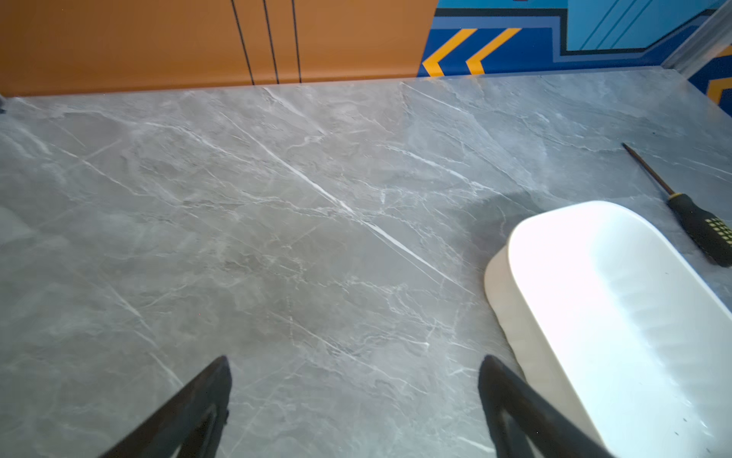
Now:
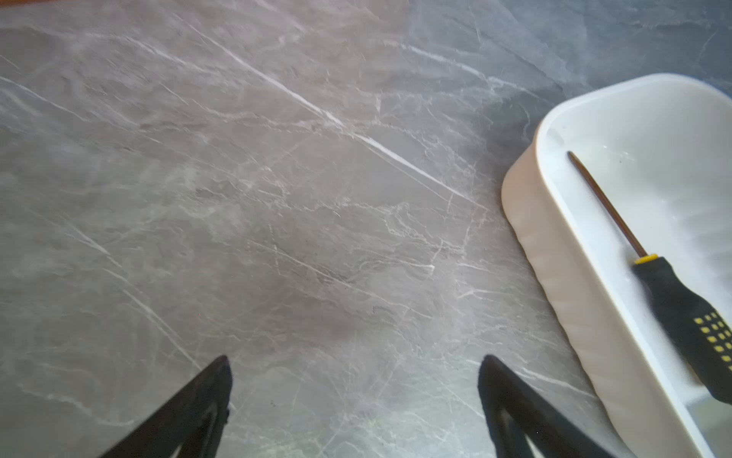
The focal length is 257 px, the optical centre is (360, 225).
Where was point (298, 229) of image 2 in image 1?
[312, 302]
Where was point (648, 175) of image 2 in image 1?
[602, 271]
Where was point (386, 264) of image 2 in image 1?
[387, 339]
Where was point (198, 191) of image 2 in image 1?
[227, 263]
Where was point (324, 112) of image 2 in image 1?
[338, 201]
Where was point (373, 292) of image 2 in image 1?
[375, 365]
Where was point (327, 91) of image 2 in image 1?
[342, 183]
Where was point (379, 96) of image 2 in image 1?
[383, 191]
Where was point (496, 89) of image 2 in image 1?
[478, 192]
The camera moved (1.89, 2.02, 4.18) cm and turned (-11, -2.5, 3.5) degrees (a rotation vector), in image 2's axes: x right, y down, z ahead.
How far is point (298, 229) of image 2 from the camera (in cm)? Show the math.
Same point in image 1: (312, 302)
Lens distortion: small
With the camera's turn undone = (312, 302) rotated by (11, 2.5, -3.5) degrees = (328, 253)
Shift in x = 328 - 298 = 30 px
Pixels from centre = 328 - 360 = -32 px
Depth = (focal length * move right - pixels from centre * move ahead) / shift = (257 * 1.89 - (-32) * 4.18) / 30 = (485.73 - (-133.76)) / 30 = 619.49 / 30 = 20.6 cm
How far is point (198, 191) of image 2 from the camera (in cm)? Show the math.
Same point in image 1: (227, 263)
Lens distortion: small
With the camera's turn undone = (227, 263) rotated by (11, 2.5, -3.5) degrees = (243, 221)
Shift in x = 243 - 198 = 45 px
Pixels from centre = 243 - 360 = -117 px
Depth = (focal length * move right - pixels from centre * move ahead) / shift = (257 * 1.89 - (-117) * 4.18) / 45 = (485.73 - (-489.06)) / 45 = 974.79 / 45 = 21.7 cm
